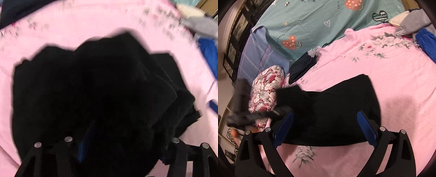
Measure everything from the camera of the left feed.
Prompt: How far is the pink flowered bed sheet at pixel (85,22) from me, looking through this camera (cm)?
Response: 22 cm

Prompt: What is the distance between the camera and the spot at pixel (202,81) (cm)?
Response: 25 cm

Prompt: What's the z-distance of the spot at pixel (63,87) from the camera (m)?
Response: 0.14 m

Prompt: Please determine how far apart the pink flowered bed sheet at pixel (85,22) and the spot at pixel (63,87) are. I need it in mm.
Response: 170 mm

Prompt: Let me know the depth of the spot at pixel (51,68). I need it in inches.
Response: 5 in

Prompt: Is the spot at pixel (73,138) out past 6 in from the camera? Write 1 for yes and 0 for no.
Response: 0

